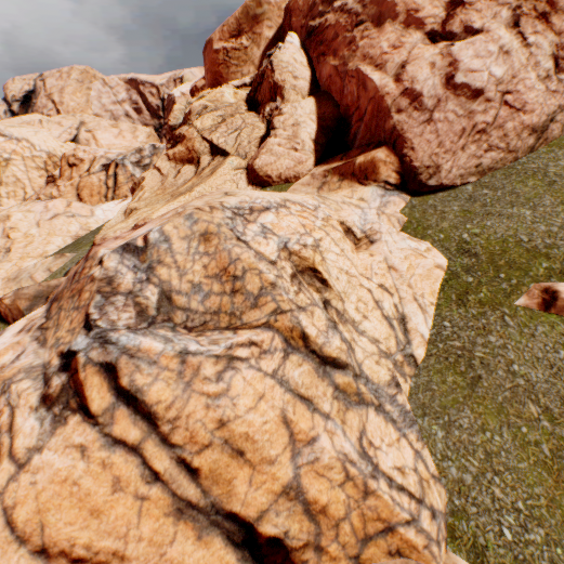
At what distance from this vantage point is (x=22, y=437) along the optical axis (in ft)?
10.0

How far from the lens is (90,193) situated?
85.2 feet

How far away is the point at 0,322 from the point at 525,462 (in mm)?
9375

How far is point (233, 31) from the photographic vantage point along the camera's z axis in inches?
453

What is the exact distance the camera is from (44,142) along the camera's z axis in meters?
38.8

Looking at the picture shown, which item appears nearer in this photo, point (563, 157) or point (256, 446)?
point (256, 446)

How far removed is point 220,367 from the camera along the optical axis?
10.7 feet

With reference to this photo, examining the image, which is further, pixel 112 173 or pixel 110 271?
pixel 112 173

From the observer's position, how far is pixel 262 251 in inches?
154

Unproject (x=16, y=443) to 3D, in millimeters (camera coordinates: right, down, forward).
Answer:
(-2387, 1446, 3057)

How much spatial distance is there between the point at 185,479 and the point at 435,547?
7.91 ft

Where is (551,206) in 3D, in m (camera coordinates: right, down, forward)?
(4.09, -1.16, 5.41)

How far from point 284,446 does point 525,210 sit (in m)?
5.13

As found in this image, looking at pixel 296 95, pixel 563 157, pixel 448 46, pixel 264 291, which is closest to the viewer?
pixel 264 291

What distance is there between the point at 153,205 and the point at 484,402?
7.73 m

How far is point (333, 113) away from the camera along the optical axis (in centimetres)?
825

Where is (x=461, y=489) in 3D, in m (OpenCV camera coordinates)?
(1.89, 2.19, 3.81)

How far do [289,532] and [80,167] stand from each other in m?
32.1

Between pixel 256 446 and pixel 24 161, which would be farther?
pixel 24 161

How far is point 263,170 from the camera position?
7905 millimetres

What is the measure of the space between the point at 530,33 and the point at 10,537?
10.0 m

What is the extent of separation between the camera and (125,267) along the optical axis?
3.82 metres

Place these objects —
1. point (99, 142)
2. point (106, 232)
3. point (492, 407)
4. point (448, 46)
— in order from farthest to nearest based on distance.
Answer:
point (99, 142)
point (106, 232)
point (448, 46)
point (492, 407)
